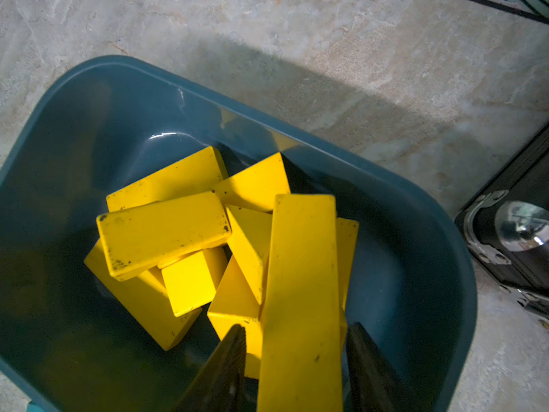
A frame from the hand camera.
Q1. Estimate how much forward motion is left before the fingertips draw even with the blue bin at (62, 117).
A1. 8.3 cm

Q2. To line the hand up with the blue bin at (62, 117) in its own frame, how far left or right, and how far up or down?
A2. 13.8 cm left, 6.9 cm up

